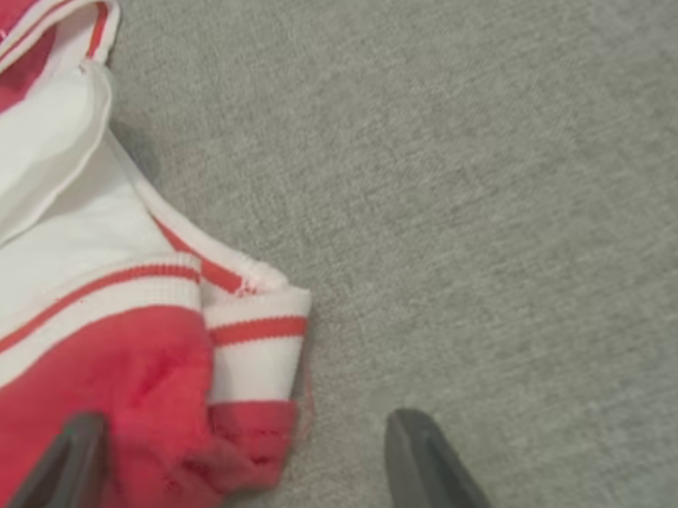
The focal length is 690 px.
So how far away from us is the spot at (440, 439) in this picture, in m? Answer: 0.095m
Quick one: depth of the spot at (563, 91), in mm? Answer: 142mm
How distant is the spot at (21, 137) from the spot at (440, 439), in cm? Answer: 10.3cm
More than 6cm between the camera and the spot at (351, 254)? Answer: Yes
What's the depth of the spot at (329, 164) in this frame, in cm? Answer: 14.4cm
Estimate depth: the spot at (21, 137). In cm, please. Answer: 13.8cm
